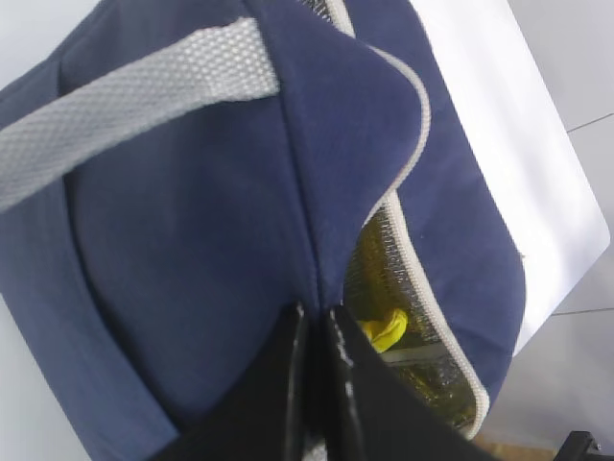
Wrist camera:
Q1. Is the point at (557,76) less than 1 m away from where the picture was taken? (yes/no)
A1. Yes.

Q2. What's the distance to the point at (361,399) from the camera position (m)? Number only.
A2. 0.076

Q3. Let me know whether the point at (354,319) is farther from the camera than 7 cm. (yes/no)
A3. Yes.

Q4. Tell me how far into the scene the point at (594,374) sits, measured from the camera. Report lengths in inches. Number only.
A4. 34.1

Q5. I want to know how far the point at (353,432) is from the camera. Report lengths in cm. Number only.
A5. 6.8

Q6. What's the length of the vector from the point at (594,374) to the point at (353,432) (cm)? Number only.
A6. 98.6

